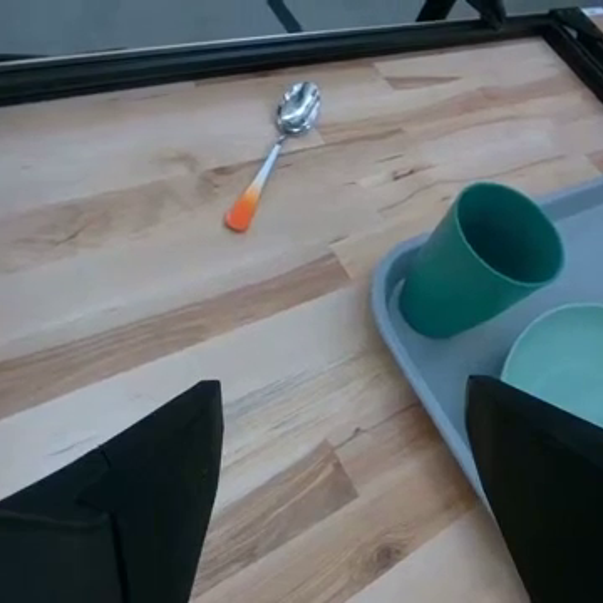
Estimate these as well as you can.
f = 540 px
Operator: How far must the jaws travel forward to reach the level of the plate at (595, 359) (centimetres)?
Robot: Estimated 30.0 cm.
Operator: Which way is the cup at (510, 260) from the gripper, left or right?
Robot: Going by the photo, right.
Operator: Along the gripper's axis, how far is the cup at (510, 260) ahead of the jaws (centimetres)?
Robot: 27.2 cm from the fingertips.
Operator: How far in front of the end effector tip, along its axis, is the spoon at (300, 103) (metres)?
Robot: 0.405 m ahead.
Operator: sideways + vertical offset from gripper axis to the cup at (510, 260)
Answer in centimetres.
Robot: The in-plane displacement from the gripper axis to the cup at (510, 260) amounts to 14.1 cm to the right and 4.3 cm down.
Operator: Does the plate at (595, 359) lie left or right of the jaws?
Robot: Confirmed: right.
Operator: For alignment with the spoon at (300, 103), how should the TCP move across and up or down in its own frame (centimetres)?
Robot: Move 0.5 cm to the left and 6.1 cm up.
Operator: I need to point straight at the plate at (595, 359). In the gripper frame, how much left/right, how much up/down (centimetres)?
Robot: The alignment correction needed for the plate at (595, 359) in the gripper frame is 23.3 cm to the right and 13.3 cm down.
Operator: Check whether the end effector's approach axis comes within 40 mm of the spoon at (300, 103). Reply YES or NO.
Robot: NO
